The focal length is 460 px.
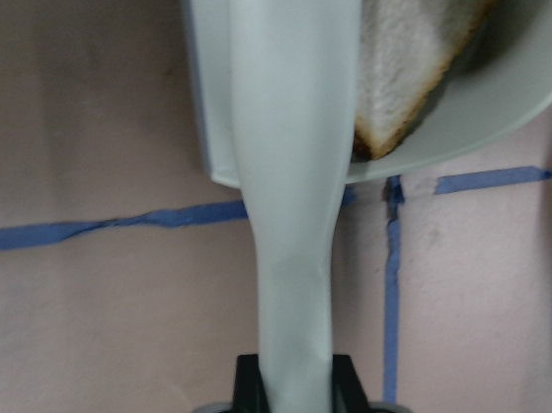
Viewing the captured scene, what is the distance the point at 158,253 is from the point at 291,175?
0.107 m

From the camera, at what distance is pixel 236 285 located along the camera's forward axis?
238mm

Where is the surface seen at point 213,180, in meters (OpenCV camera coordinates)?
(-0.030, -0.012, 0.220)

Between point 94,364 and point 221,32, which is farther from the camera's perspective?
point 94,364

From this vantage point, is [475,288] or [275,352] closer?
[275,352]

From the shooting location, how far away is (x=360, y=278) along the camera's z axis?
26.3cm

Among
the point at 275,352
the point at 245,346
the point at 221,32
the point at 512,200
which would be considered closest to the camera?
the point at 275,352

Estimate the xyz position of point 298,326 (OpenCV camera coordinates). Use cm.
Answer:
(0.7, 3.7, 14.1)

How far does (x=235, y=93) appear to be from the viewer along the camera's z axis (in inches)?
5.57

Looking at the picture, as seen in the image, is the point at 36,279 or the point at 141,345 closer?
the point at 36,279

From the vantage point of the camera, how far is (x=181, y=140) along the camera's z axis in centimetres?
21.2

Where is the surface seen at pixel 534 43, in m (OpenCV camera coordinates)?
(0.110, -0.070, 0.200)

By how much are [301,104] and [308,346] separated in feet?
0.240

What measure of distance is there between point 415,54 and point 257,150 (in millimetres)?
98

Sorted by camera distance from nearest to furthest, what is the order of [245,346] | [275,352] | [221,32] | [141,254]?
[275,352]
[221,32]
[141,254]
[245,346]

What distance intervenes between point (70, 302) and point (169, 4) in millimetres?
141

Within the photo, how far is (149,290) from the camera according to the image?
0.731 ft

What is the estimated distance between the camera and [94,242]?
20.9 centimetres

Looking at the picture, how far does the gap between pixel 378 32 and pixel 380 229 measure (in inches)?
4.37

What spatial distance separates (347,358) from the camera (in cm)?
15.3

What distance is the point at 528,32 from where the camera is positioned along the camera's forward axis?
0.203 meters

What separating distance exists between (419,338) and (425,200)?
89 mm

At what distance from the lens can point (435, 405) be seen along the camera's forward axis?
30.4 centimetres
